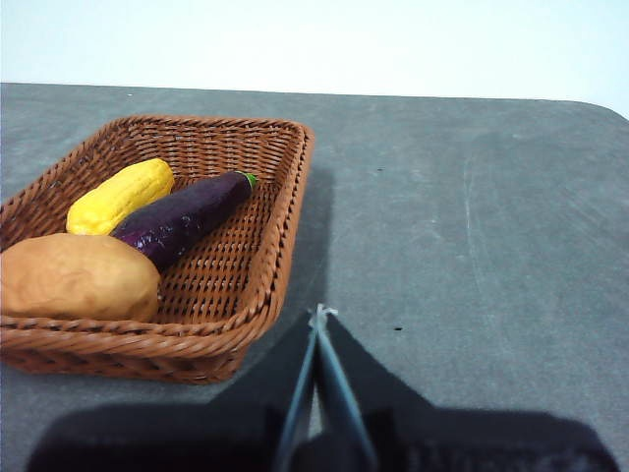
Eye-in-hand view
pixel (60, 27) further than 140cm from cam
no
depth of pixel (377, 397)
A rough figure will do. Tell me briefly.
The depth is 8cm.
Where along the depth axis is pixel (105, 218), counting from the camera? A rough figure will do. Tell me briefly.
Its depth is about 30cm.
What depth would a depth sensor at the camera report for pixel (481, 366)? A rough figure will do. Tell me briefly.
Depth: 27cm.
pixel (431, 193) or pixel (221, 254) nearer to camera
Tell me briefly.
Pixel (221, 254) is nearer.
What's the distance to pixel (409, 140) from the camera position? A rough figure will do. Tell me briefly.
Maybe 56cm.
Distance of pixel (105, 218) relative to pixel (431, 193)? A rough figure will do. Tell me briefly.
I get 30cm.
